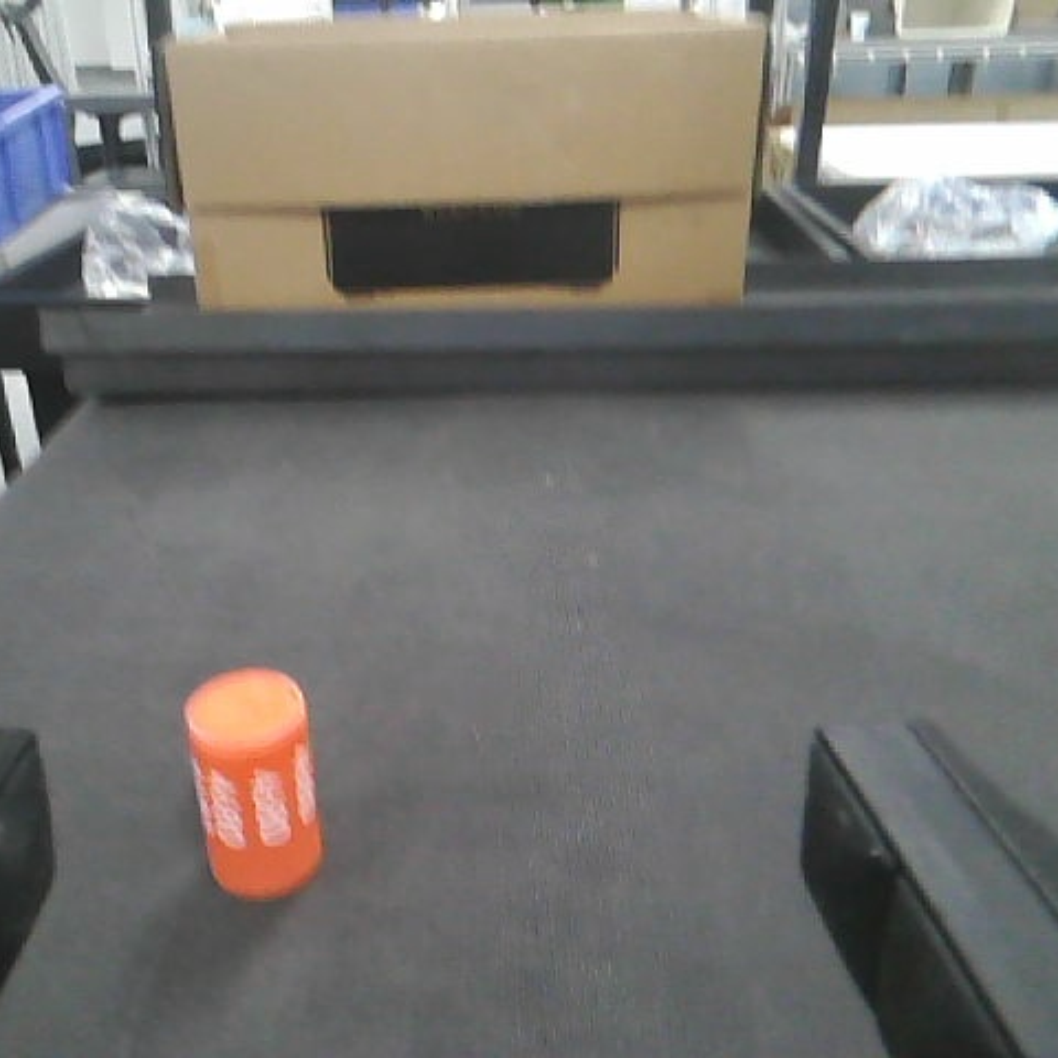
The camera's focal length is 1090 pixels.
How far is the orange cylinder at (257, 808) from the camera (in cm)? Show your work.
True size ≈ 9.2 cm
Edges: (240, 670), (268, 897)
Size in the image = √((268 − 240)² + (897 − 670)²) = 229 px
Distance from the camera = focal length × true size / size in the image = 1090 × 9.2 / 229 = 43.8 cm
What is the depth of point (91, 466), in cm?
84.9
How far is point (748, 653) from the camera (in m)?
0.592
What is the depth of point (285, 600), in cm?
65.6
